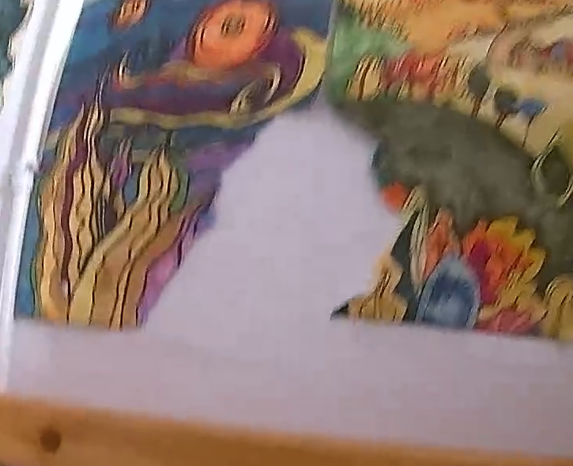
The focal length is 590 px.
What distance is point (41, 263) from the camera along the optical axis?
1.689 feet

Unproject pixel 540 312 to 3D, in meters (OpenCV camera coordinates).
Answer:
(0.210, 0.059, 0.456)

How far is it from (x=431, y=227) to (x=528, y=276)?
0.091 meters

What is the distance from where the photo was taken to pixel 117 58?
0.545 meters

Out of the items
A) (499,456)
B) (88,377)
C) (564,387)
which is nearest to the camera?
(499,456)

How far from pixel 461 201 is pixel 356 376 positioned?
17.0cm

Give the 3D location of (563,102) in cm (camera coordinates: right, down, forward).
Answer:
(24.4, -12.7, 48.2)

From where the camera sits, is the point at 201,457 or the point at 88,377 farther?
the point at 88,377

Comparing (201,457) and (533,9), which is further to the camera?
(533,9)

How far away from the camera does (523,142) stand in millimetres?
479

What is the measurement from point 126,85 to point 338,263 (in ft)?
0.856

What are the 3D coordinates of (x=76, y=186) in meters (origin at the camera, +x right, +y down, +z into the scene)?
(-0.193, -0.049, 0.525)

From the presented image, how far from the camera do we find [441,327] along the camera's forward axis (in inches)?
18.28

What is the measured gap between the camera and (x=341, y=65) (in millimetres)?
512

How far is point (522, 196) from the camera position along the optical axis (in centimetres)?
47.3

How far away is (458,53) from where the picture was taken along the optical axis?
50.3 centimetres

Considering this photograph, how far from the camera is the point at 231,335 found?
0.485 m

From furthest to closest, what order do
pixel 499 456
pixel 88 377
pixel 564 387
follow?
pixel 88 377 > pixel 564 387 > pixel 499 456

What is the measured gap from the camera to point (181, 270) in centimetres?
50.0

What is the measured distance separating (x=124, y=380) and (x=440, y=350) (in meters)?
0.270

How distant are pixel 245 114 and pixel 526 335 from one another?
30.4cm

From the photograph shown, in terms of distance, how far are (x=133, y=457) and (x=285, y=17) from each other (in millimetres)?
405

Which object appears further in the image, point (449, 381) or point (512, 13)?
point (512, 13)
